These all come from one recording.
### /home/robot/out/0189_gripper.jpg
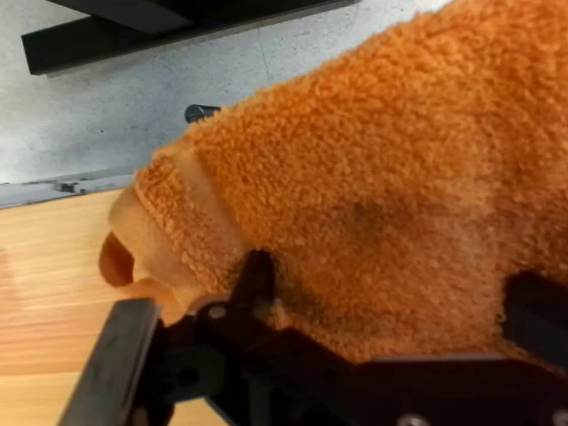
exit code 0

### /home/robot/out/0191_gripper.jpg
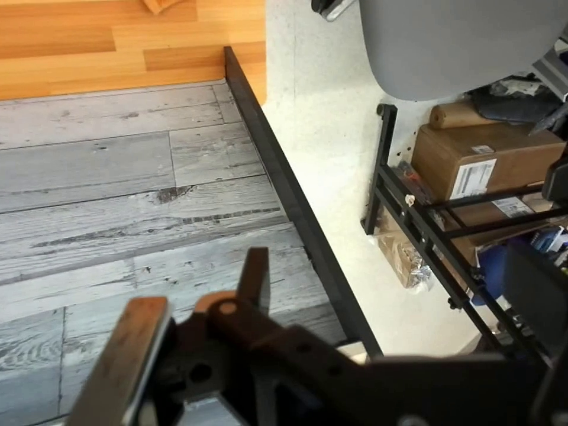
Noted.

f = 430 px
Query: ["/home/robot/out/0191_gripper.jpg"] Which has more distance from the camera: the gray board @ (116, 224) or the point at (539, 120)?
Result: the point at (539, 120)
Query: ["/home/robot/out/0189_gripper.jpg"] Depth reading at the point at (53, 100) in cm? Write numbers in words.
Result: eighty-six centimetres
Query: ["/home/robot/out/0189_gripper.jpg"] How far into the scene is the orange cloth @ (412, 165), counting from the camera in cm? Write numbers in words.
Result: twelve centimetres
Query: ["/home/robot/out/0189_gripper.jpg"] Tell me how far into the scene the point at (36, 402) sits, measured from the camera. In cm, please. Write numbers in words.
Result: twenty-one centimetres
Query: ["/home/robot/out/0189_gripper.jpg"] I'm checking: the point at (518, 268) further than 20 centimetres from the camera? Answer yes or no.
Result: no
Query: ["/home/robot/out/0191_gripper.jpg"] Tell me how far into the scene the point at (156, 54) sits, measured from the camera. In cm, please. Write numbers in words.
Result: fifty-eight centimetres
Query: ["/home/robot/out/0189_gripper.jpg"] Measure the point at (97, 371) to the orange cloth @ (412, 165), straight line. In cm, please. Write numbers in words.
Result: nine centimetres
